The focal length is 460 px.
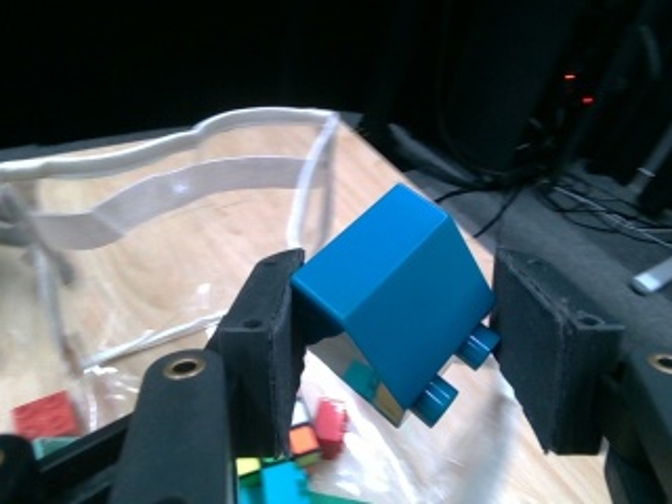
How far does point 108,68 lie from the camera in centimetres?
136.8

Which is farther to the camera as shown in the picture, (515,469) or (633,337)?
(633,337)

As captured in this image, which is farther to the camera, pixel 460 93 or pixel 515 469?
pixel 460 93

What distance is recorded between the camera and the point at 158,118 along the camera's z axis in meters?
1.54

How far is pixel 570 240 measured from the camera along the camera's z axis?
1640mm

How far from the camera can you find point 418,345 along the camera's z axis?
76mm

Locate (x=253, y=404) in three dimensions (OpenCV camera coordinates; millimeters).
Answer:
(-12, 23, 69)

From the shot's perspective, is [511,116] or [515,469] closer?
[515,469]

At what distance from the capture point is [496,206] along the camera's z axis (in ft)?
5.69

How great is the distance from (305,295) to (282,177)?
25.1cm

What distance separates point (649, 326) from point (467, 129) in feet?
2.95

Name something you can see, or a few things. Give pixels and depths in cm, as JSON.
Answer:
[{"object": "blue brick", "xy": [393, 288], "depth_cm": 7.2}]

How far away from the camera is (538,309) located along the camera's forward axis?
72mm

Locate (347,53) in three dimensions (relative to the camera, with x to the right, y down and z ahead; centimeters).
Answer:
(4.4, -72.3, 166.1)

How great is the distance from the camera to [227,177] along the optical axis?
0.31m

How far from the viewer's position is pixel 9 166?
196mm

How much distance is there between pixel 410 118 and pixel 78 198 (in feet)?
4.92

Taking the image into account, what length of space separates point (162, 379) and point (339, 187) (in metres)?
0.52
